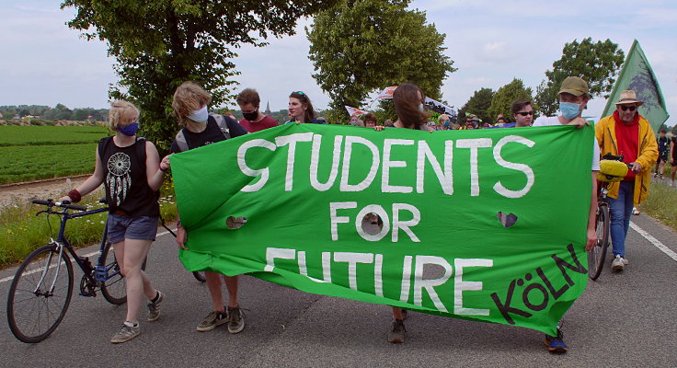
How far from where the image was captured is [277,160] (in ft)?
13.5

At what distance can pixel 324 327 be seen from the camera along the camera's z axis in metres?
4.14

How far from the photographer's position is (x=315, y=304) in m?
4.72

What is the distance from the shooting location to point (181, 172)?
13.3 feet

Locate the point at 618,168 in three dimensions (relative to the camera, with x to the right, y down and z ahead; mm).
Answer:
(2871, -156, 5305)

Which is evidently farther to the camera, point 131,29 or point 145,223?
point 131,29

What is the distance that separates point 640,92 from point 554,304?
18.8 feet

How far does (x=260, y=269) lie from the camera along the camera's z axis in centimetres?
398

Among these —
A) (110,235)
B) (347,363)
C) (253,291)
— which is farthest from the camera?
(253,291)

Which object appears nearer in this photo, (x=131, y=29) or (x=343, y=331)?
(x=343, y=331)

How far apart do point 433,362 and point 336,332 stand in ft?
2.84

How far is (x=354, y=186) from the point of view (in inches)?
156

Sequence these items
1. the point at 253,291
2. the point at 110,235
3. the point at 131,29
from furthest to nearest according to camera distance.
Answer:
1. the point at 131,29
2. the point at 253,291
3. the point at 110,235

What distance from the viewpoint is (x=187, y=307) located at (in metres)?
4.67

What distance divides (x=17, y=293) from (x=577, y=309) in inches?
175

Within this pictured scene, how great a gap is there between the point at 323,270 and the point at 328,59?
30037mm

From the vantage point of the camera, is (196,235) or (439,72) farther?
(439,72)

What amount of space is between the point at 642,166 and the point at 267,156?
159 inches

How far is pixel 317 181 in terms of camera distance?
402 centimetres

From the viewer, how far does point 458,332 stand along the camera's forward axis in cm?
397

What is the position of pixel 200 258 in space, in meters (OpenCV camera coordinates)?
(-1.10, 0.60, 4.11)

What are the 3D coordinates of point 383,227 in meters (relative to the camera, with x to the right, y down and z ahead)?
(0.34, 0.33, 3.89)

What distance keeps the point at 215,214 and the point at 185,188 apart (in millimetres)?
314
